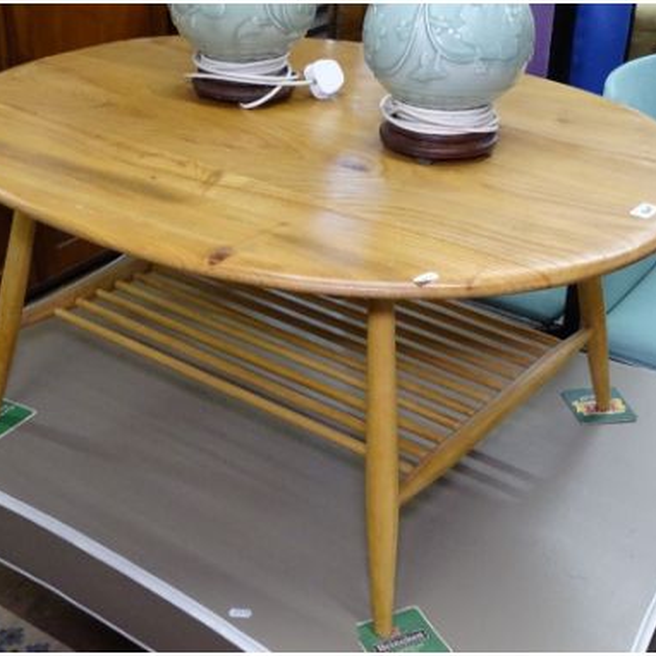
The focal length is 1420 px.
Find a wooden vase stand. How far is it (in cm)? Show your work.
Location: (437, 143)
Edge pixels: (382, 139), (492, 148)
Apparent span = √((492 - 382)² + (148 - 139)²) = 110 px
Actual span ≈ 14.0 cm
Depth = focal length · actual span / apparent span = 1420 · 14.0 / 110 = 180.7 cm
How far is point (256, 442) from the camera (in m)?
2.090
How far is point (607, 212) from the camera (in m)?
1.682
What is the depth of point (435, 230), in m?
1.627
